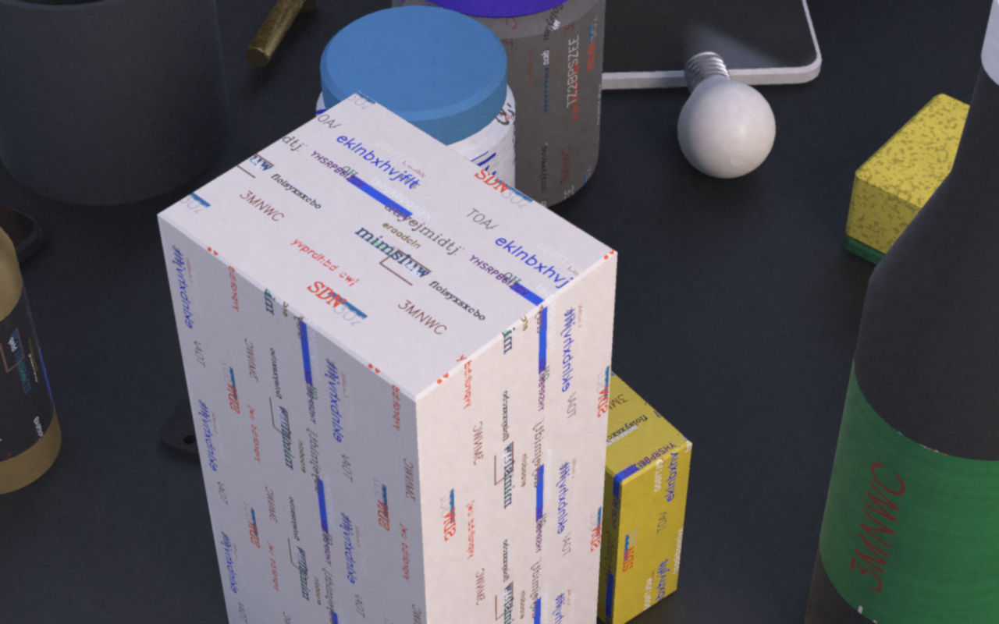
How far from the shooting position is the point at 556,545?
494 millimetres

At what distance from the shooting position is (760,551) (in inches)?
22.99

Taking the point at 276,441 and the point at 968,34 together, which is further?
the point at 968,34

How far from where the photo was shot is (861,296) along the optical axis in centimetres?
66.5

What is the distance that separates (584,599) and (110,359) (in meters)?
0.208

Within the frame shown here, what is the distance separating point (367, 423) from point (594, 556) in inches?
4.51

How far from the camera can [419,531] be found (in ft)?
1.432

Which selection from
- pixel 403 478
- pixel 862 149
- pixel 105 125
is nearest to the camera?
pixel 403 478

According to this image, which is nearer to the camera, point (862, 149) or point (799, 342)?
point (799, 342)

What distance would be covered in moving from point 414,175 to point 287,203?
3.2 centimetres

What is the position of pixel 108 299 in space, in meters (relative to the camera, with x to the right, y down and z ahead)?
(-0.139, -0.005, 0.665)

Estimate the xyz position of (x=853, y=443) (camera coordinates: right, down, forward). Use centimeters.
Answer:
(9.3, 3.4, 48.8)

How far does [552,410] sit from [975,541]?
0.119 m

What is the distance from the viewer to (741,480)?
0.605 meters

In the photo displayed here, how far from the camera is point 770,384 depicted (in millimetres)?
635

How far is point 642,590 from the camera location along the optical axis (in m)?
0.558

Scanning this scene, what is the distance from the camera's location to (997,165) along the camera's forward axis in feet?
1.367
